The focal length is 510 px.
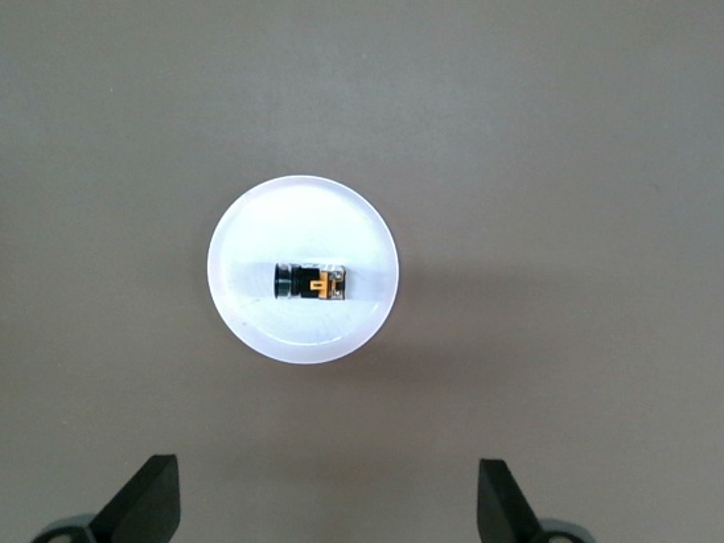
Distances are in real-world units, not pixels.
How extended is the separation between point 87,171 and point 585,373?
54.2 centimetres

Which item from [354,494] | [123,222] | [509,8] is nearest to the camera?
[509,8]

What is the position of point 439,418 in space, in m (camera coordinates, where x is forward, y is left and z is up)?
(0.537, -0.082, -0.156)

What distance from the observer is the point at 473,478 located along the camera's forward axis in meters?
0.546

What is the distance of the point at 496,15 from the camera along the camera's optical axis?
473 mm

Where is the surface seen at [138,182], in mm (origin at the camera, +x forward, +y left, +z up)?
(504, 219, 86)

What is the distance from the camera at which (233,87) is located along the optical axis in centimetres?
48.8

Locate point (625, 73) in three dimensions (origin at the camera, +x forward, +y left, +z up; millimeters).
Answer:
(479, -247, 186)

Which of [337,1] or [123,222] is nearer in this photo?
[337,1]

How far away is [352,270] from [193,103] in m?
0.219

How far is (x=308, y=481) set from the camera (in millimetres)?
552

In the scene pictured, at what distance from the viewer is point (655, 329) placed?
517mm

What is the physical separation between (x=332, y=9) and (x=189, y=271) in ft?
0.935

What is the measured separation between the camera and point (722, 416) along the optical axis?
1.737ft

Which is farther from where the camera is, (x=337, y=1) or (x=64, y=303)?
(x=64, y=303)

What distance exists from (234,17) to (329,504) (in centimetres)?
50.4

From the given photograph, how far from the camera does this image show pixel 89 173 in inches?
19.80

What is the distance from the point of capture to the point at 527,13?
47.2 centimetres

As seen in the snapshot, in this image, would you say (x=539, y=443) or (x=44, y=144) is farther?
(x=539, y=443)

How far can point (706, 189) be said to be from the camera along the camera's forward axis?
0.494 metres

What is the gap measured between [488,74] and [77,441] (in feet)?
1.869

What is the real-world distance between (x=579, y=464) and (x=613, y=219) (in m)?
0.263

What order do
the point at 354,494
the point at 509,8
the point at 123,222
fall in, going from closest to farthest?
the point at 509,8
the point at 123,222
the point at 354,494
